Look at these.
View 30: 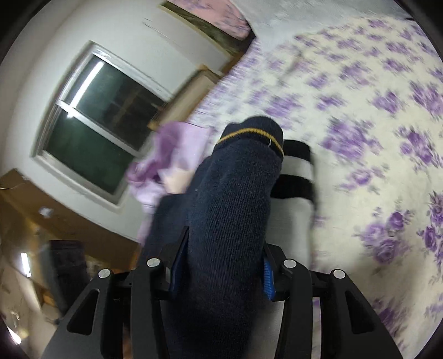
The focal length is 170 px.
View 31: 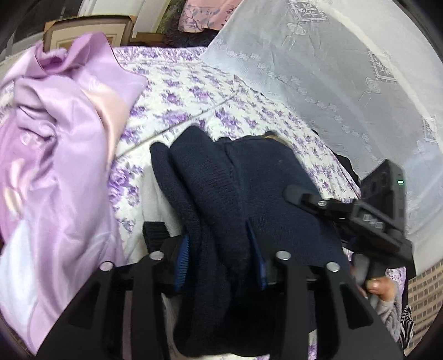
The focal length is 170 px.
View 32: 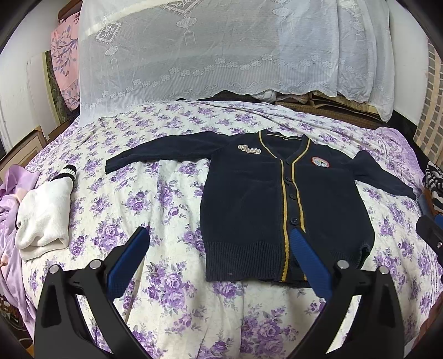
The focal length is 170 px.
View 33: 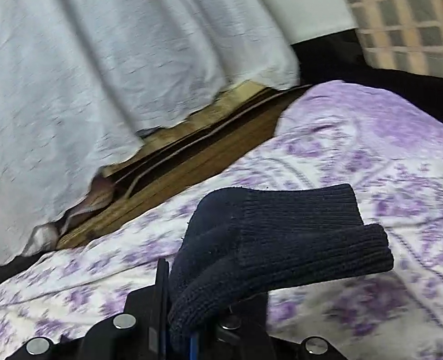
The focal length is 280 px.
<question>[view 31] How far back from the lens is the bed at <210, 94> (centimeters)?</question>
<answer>42.2</answer>
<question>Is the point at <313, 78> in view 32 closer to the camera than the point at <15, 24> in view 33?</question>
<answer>No</answer>
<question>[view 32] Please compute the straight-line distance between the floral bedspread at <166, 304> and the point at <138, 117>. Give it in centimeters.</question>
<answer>74.6</answer>
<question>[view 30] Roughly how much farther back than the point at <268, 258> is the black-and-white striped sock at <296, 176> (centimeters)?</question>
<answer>6.0</answer>
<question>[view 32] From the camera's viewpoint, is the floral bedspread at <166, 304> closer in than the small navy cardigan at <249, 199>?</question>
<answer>Yes</answer>
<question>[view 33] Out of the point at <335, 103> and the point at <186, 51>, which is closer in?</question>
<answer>point at <335, 103></answer>
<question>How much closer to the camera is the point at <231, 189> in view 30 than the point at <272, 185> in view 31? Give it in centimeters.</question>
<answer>4.6</answer>
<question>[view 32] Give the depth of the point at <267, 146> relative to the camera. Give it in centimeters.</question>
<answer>44.4</answer>
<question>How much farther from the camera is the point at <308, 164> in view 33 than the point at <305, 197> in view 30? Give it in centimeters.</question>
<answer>21.5</answer>
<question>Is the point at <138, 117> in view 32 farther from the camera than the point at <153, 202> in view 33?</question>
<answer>Yes</answer>
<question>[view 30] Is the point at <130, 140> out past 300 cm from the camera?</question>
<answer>No</answer>
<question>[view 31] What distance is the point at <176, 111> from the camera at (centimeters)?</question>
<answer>30.5</answer>
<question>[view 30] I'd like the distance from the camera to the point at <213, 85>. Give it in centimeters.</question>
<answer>117.5</answer>
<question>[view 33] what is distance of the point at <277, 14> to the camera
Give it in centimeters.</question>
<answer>62.1</answer>
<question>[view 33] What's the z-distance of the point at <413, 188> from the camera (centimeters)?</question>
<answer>24.3</answer>
